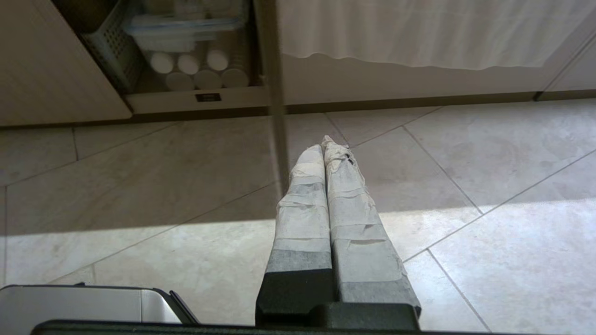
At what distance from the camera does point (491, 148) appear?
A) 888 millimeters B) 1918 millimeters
A
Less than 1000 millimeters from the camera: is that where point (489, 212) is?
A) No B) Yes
B
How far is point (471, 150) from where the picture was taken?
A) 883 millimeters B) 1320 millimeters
A
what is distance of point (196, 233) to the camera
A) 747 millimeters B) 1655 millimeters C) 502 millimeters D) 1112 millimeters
A
